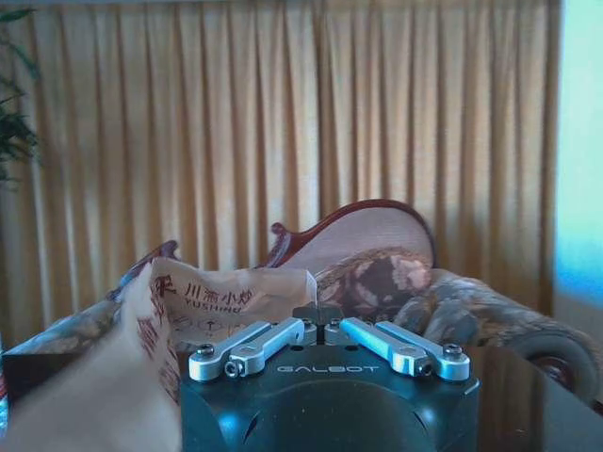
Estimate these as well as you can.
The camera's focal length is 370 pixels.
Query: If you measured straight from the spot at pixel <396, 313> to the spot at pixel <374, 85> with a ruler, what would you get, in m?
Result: Straight-line distance, the spot at pixel <396, 313> to the spot at pixel <374, 85>: 1.530 metres.
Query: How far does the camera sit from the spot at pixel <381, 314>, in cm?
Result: The spot at pixel <381, 314> sits 159.2 centimetres from the camera.
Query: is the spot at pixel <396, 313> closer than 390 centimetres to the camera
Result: Yes
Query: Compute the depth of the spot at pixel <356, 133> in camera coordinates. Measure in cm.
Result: The distance from the camera to the spot at pixel <356, 133> is 242.4 centimetres.
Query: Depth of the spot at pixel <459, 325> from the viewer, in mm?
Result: Looking through the camera, the spot at pixel <459, 325> is about 1067 millimetres away.
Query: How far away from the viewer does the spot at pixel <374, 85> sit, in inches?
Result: The spot at pixel <374, 85> sits 94.3 inches from the camera.
